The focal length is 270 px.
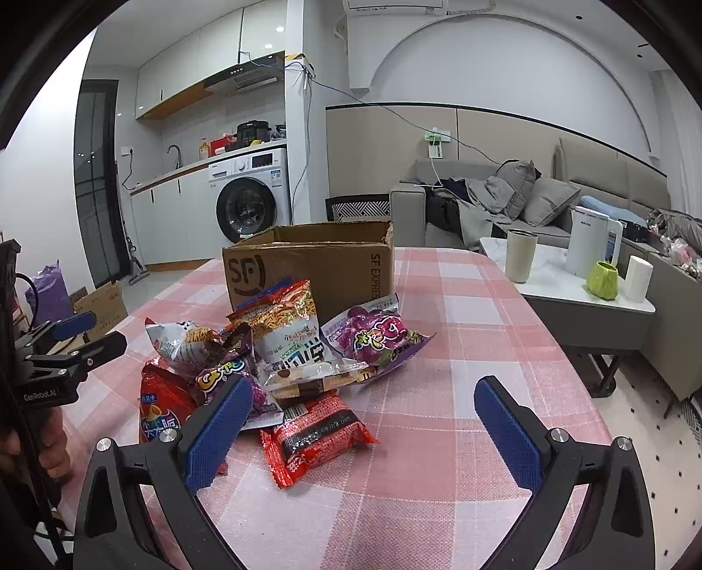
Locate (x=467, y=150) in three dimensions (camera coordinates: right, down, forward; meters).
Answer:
(0.950, -1.395, 2.026)

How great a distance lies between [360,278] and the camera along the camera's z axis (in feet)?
0.972

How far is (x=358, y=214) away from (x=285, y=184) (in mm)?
707

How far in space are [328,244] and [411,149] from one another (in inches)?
88.79

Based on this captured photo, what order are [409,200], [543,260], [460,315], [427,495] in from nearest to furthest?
[427,495] < [460,315] < [543,260] < [409,200]

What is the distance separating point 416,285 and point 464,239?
1.183 metres

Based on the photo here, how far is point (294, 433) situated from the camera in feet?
0.597

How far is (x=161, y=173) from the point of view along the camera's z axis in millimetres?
2288

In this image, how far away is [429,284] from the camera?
47.6cm

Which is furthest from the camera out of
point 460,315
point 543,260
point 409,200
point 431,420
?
point 409,200

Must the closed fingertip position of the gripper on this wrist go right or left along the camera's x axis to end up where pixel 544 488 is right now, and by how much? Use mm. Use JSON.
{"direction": "right", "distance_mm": 45}

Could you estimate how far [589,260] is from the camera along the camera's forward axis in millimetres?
721

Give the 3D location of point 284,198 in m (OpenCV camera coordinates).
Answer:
(-0.587, -0.790, 1.842)

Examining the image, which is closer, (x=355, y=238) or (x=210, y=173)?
(x=355, y=238)

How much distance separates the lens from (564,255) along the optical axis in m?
0.977

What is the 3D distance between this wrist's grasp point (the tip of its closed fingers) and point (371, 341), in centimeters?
12.3

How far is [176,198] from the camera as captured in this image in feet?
6.386

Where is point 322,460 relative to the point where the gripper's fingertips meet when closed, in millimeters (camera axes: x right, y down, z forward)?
(-32, 82, 50)

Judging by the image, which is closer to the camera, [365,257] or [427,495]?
[427,495]

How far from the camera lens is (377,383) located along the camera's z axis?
266 millimetres

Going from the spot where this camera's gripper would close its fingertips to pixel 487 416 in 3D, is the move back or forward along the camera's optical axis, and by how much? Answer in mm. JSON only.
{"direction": "back", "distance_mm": 36}

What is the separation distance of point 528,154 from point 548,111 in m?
0.639

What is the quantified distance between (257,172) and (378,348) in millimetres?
1996

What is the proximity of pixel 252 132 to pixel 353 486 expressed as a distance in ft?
8.097

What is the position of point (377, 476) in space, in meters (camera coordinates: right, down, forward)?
(0.011, 0.131, 0.175)

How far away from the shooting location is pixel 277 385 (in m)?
0.179

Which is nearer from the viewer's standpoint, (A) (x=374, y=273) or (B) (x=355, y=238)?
(A) (x=374, y=273)
